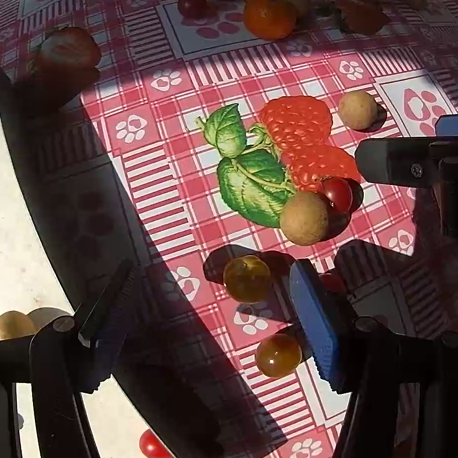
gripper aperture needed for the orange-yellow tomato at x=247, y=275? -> 22 mm
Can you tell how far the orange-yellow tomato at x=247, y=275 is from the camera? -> 134 mm
